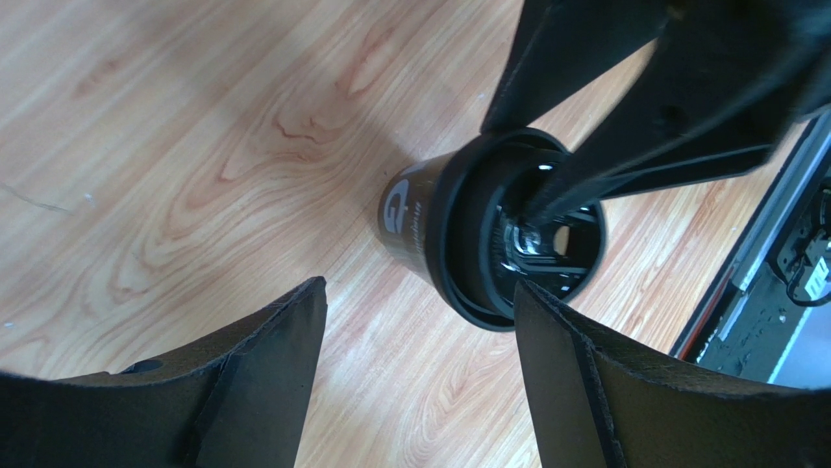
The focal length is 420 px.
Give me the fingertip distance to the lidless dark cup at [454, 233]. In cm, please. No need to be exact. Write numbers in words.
three centimetres
